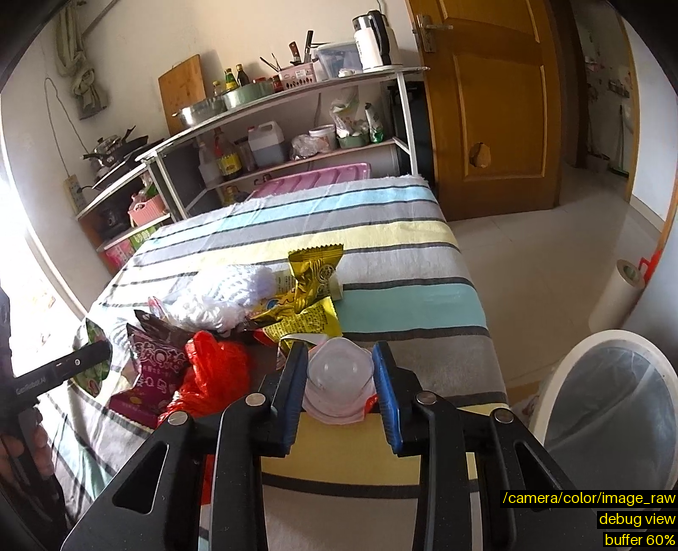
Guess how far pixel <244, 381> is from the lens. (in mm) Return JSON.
{"answer_mm": 150}

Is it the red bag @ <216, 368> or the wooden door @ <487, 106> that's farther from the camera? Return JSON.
{"answer": "wooden door"}

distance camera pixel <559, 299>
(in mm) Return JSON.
{"answer_mm": 699}

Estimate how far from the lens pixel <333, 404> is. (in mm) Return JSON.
{"answer_mm": 129}

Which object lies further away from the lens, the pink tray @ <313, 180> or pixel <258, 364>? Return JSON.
{"answer": "pink tray @ <313, 180>"}

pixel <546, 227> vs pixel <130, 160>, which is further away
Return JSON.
{"answer": "pixel <546, 227>"}

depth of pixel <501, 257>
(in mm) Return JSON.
{"answer_mm": 923}

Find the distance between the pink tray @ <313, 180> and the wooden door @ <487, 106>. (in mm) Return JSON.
{"answer_mm": 841}

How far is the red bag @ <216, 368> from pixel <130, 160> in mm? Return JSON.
{"answer_mm": 1239}

